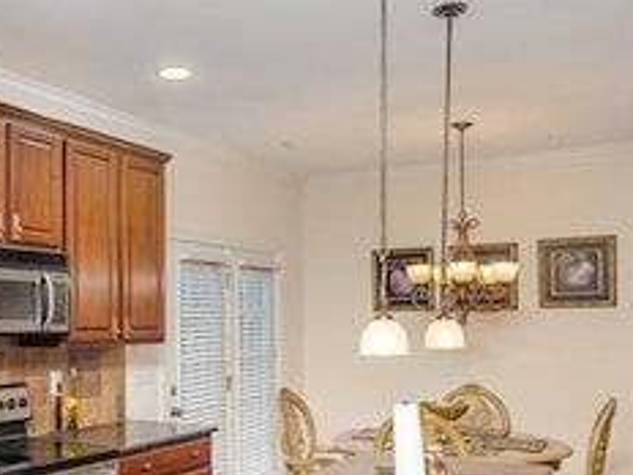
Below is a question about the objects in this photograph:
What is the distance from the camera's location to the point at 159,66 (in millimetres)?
3902

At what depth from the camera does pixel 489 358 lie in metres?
6.24

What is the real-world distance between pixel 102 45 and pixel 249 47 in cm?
65

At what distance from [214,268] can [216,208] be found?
421 mm

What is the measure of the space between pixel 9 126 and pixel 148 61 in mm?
753

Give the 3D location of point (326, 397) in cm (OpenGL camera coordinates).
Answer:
(4, -132, -669)

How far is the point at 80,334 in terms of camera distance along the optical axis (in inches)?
149

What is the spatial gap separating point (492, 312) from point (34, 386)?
3614 millimetres

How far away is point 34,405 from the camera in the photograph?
378 cm

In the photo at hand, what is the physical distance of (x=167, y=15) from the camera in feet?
10.7

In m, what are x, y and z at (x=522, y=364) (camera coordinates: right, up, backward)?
(1.43, -0.94, -6.17)

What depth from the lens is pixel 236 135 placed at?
17.5 feet

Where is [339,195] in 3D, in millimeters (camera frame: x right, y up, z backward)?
(136, 324, -6846)

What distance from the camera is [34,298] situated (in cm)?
337

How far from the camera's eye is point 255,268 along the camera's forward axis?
615 centimetres

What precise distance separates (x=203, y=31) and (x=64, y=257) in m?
1.17

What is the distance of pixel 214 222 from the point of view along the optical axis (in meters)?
5.54

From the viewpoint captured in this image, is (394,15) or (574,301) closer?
(394,15)

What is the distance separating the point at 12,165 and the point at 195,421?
2466 mm
